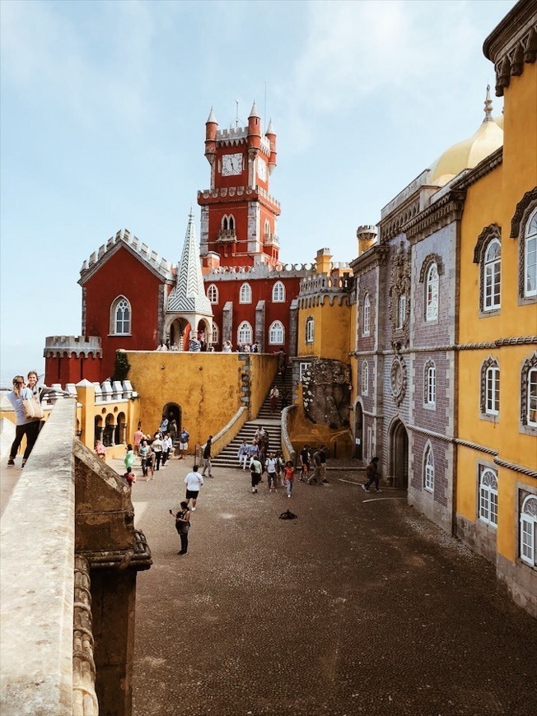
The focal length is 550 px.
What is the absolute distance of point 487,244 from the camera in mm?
15398

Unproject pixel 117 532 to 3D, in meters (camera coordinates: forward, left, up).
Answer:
(4.97, 1.36, -1.58)

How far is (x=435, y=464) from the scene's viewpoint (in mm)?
18062

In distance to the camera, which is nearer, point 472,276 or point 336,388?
point 472,276

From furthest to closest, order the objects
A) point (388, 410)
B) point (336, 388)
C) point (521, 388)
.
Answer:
point (336, 388) → point (388, 410) → point (521, 388)

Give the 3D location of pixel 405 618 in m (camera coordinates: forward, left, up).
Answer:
(11.17, -2.78, -5.28)

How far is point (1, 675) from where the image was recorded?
1999 mm

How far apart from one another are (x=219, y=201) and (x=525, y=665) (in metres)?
43.9

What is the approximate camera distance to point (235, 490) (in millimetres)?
21344

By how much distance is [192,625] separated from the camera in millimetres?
10766

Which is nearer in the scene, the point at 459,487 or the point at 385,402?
the point at 459,487

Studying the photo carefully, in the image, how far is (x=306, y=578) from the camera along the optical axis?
42.6ft

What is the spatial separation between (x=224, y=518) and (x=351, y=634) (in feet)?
25.3

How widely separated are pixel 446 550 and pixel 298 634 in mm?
6567

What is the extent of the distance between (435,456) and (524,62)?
37.5ft

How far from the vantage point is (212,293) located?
4031 centimetres

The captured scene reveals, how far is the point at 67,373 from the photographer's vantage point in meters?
31.7

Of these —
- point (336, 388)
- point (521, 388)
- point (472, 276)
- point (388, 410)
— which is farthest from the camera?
point (336, 388)

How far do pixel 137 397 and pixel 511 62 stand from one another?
22.4m

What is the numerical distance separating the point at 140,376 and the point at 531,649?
2296 cm

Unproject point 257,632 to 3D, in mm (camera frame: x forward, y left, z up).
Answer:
(10523, 212, -5243)

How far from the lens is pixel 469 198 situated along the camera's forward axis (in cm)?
1641

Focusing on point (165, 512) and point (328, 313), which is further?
point (328, 313)
